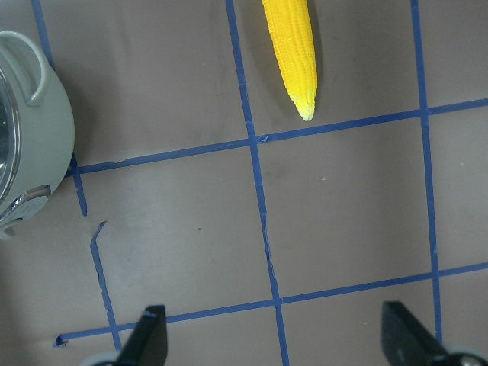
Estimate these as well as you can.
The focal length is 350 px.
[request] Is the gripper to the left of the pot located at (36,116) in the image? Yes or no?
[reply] No
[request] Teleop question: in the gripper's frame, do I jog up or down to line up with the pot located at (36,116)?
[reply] up
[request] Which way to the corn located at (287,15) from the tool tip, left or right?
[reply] right
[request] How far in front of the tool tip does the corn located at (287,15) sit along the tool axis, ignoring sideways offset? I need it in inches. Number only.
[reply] 10.9
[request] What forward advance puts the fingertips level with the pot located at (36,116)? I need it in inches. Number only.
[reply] 8.4
